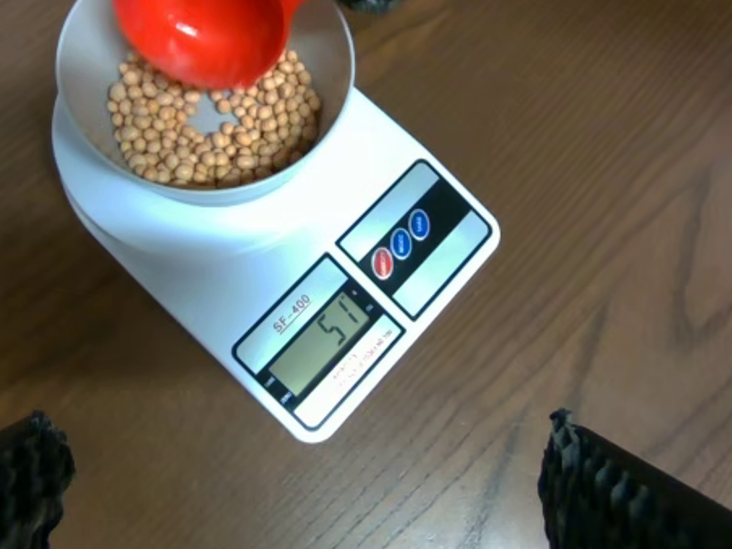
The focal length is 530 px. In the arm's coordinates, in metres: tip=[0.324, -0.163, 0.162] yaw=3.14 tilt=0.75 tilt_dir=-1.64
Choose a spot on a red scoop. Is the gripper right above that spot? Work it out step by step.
Red scoop: at (203, 23)
Spot straight below the gripper: (284, 438)
Error right in the picture ≈ -0.037 m
Error up in the picture ≈ 0.155 m
Picture right, in the arm's axes = (cos(yaw), sin(yaw)) = (cos(3.14), sin(3.14)) = (-1.000, 0.002)
Picture up, in the arm's axes = (-sin(yaw), cos(yaw)) = (-0.002, -1.000)
Move = error right × picture right + error up × picture up = -0.037 × (-1.000, 0.002) + 0.155 × (-0.002, -1.000) = (0.037, -0.155) m
Goal = tip + move = (0.324, -0.163) + (0.037, -0.155) = (0.361, -0.318) m
Distance to move = √(0.037² + (-0.155)²) = 0.159 m
Lined up (within 0.02 m)? 0.159 ≥ 0.02, so no
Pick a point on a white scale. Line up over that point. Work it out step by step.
White scale: at (308, 276)
Spot straight below the gripper: (284, 438)
Error right in the picture ≈ 0.009 m
Error up in the picture ≈ 0.076 m
Picture right, in the arm's axes = (cos(yaw), sin(yaw)) = (cos(3.14), sin(3.14)) = (-1.000, 0.002)
Picture up, in the arm's axes = (-sin(yaw), cos(yaw)) = (-0.002, -1.000)
Move = error right × picture right + error up × picture up = 0.009 × (-1.000, 0.002) + 0.076 × (-0.002, -1.000) = (-0.009, -0.076) m
Goal = tip + move = (0.324, -0.163) + (-0.009, -0.076) = (0.315, -0.239) m
Distance to move = √((-0.009)² + (-0.076)²) = 0.077 m
Lined up before moving (within 0.02 m)? 0.077 ≥ 0.02, so no
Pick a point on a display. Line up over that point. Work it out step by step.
Display: at (329, 334)
Spot straight below the gripper: (284, 438)
Error right in the picture ≈ 0.020 m
Error up in the picture ≈ 0.048 m
Picture right, in the arm's axes = (cos(yaw), sin(yaw)) = (cos(3.14), sin(3.14)) = (-1.000, 0.002)
Picture up, in the arm's axes = (-sin(yaw), cos(yaw)) = (-0.002, -1.000)
Move = error right × picture right + error up × picture up = 0.020 × (-1.000, 0.002) + 0.048 × (-0.002, -1.000) = (-0.020, -0.048) m
Goal = tip + move = (0.324, -0.163) + (-0.020, -0.048) = (0.304, -0.211) m
Distance to move = √((-0.020)² + (-0.048)²) = 0.052 m
Lined up before moving (within 0.02 m)? 0.052 ≥ 0.02, so no
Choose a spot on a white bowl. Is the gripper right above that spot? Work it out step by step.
White bowl: at (91, 42)
Spot straight below the gripper: (284, 438)
Error right in the picture ≈ -0.090 m
Error up in the picture ≈ 0.165 m
Picture right, in the arm's axes = (cos(yaw), sin(yaw)) = (cos(3.14), sin(3.14)) = (-1.000, 0.002)
Picture up, in the arm's axes = (-sin(yaw), cos(yaw)) = (-0.002, -1.000)
Move = error right × picture right + error up × picture up = -0.090 × (-1.000, 0.002) + 0.165 × (-0.002, -1.000) = (0.090, -0.165) m
Goal = tip + move = (0.324, -0.163) + (0.090, -0.165) = (0.414, -0.328) m
Distance to move = √(0.090² + (-0.165)²) = 0.188 m
Lined up (within 0.02 m)? 0.188 ≥ 0.02, so no
